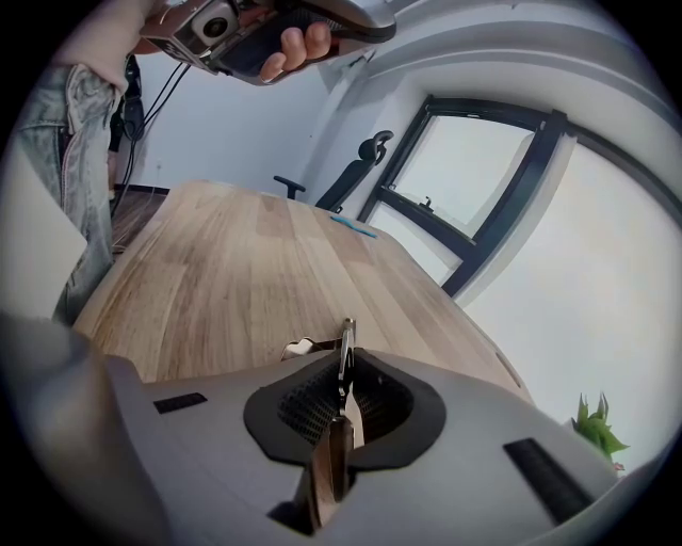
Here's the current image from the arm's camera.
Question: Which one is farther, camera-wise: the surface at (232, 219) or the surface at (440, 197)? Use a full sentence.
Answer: When the surface at (232, 219) and the surface at (440, 197) are compared by camera distance, the farther is the surface at (440, 197).

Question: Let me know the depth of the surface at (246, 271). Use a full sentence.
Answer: Along the camera's viewing axis, the surface at (246, 271) is 18.0 cm out.

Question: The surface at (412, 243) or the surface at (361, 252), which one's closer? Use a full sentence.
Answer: In the depth comparison of the surface at (361, 252) and the surface at (412, 243), the closer one is the surface at (361, 252).

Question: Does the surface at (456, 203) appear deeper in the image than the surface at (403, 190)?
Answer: No

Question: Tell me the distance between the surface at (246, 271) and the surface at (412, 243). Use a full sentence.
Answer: As the crow flies, the surface at (246, 271) to the surface at (412, 243) is 96.7 cm.

